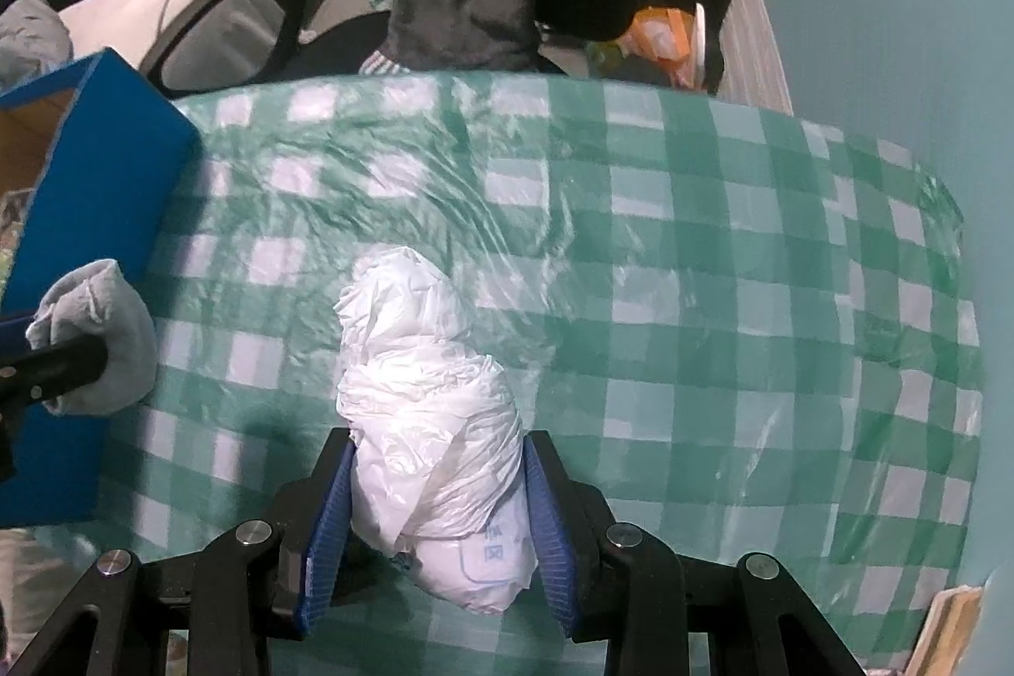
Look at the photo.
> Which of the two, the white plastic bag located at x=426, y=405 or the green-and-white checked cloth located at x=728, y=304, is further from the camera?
The green-and-white checked cloth is farther.
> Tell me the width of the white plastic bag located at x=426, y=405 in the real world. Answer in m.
I'd put it at 0.038m.
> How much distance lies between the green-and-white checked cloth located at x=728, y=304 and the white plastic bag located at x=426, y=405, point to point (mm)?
I get 191mm.
